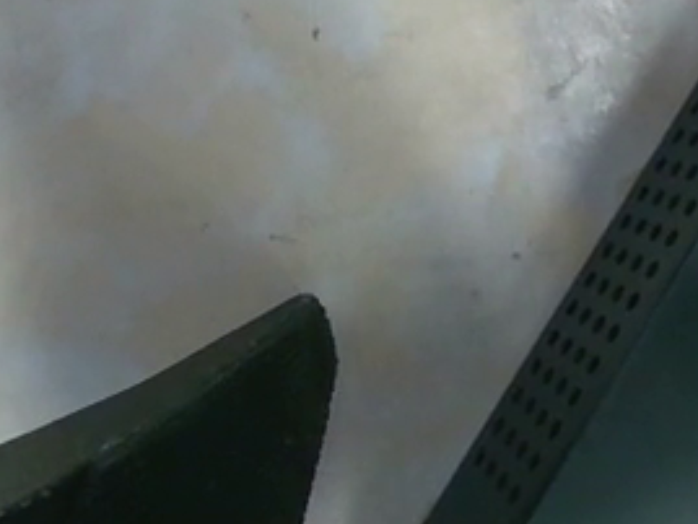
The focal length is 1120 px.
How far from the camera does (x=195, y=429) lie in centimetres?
11.4

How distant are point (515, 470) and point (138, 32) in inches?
2.94

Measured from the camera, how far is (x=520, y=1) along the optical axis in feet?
0.519

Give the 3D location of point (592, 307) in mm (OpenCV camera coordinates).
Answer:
(34, 7, 157)

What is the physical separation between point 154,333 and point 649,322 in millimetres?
65

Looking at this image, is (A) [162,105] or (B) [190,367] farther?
(A) [162,105]

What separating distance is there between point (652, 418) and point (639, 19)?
60mm

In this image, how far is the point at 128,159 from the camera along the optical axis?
6.04 inches

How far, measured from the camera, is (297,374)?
143mm

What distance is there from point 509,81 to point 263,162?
1.41 inches

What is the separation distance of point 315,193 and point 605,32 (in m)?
0.048

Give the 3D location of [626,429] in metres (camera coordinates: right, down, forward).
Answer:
(0.036, 0.022, 0.145)

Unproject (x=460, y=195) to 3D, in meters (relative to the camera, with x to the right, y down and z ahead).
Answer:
(0.016, -0.009, 0.162)

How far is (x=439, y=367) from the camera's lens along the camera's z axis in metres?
0.166

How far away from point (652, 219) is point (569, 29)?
30mm

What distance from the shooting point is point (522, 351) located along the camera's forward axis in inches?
6.62

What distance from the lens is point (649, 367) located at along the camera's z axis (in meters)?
0.144

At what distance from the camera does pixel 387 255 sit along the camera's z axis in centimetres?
16.2

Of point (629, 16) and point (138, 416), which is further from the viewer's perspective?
point (629, 16)

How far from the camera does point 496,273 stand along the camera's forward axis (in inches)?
6.50
